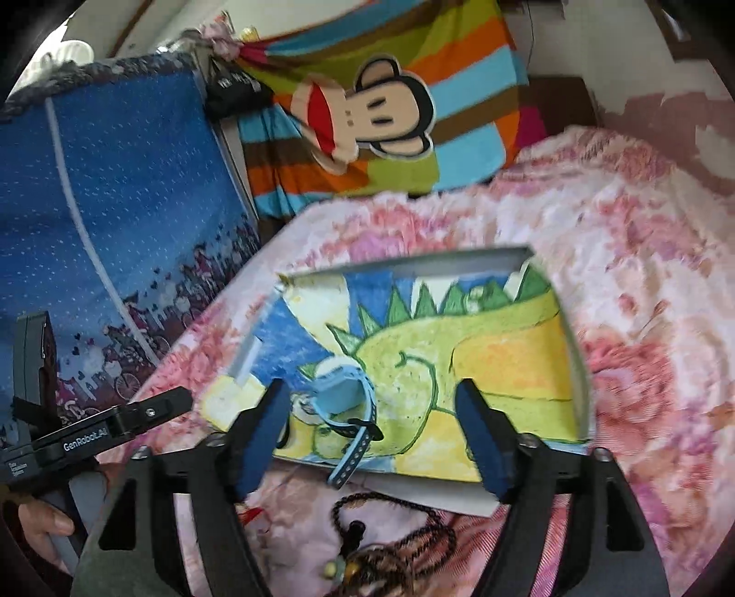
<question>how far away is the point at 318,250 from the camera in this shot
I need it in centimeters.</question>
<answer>50.5</answer>
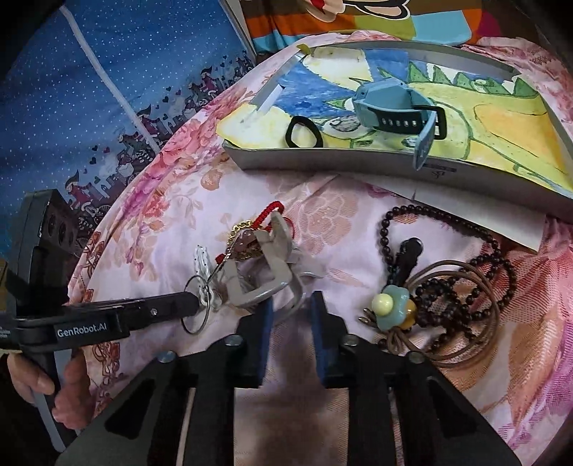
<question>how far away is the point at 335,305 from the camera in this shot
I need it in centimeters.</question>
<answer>12.2</answer>
